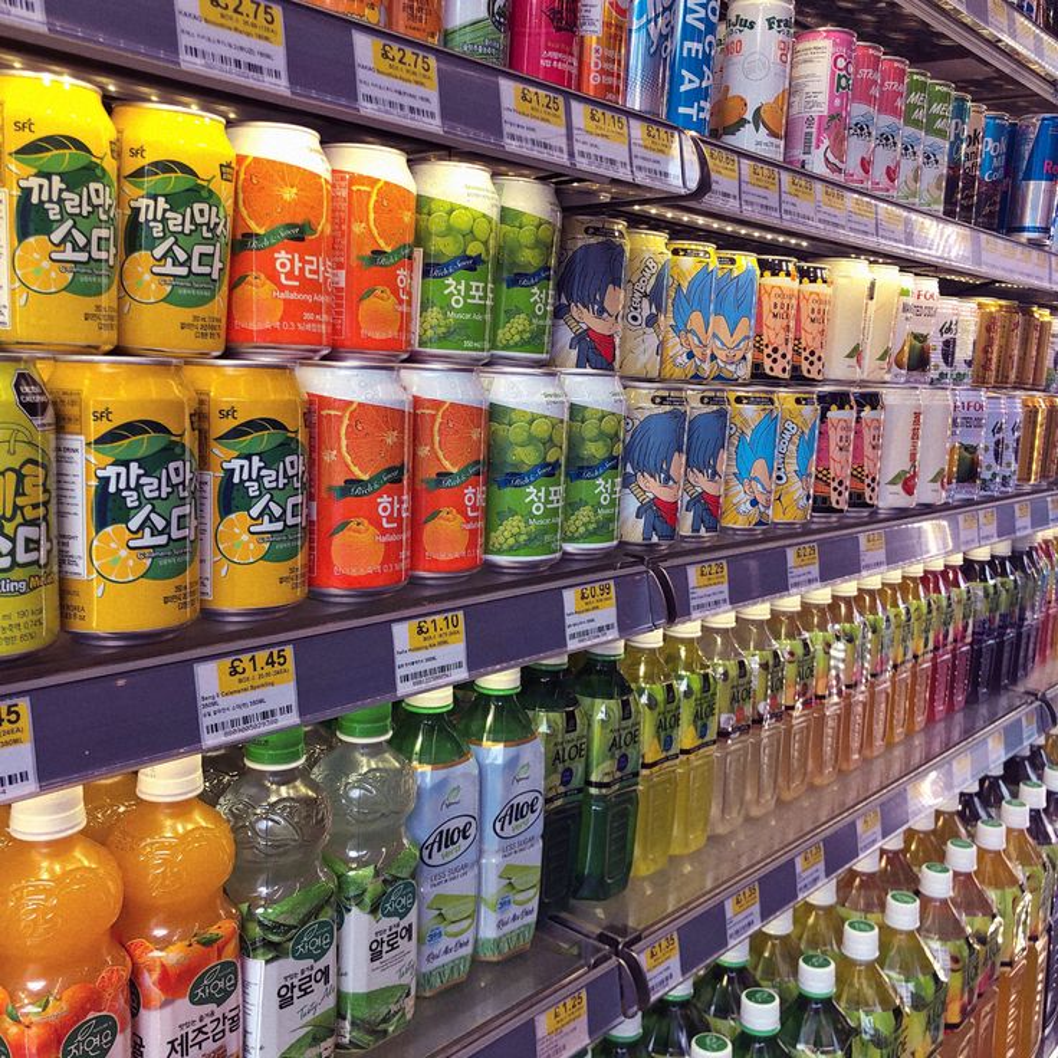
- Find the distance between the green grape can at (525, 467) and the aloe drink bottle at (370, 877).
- About 26 cm
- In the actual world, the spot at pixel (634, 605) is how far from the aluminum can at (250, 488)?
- About 30 cm
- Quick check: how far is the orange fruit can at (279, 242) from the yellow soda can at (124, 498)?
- About 16 cm
